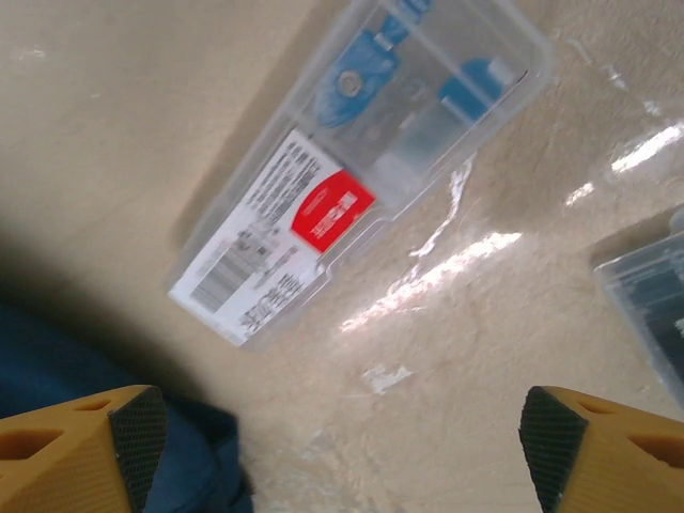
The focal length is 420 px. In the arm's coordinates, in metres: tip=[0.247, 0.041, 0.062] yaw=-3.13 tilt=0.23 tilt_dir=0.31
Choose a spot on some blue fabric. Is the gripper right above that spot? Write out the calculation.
Blue fabric: pixel (48, 369)
Where the gripper would land: (381, 284)
Offset right in the picture ≈ -0.123 m
Offset up in the picture ≈ -0.038 m
Picture right, in the arm's axes = (cos(yaw), sin(yaw)) = (cos(-3.13), sin(-3.13)) = (-1.000, -0.012)
Picture up, in the arm's axes = (-sin(yaw), cos(yaw)) = (0.012, -1.000)
Move = offset right × picture right + offset up × picture up = -0.123 × (-1.000, -0.012) + (-0.038) × (0.012, -1.000) = (0.123, 0.039) m
Target = tip + move = (0.247, 0.041) + (0.123, 0.039) = (0.370, 0.080) m
Distance to move = √(0.123² + 0.039²) = 0.129 m
Lined up (within 0.02 m)? 0.129 ≥ 0.02, so no
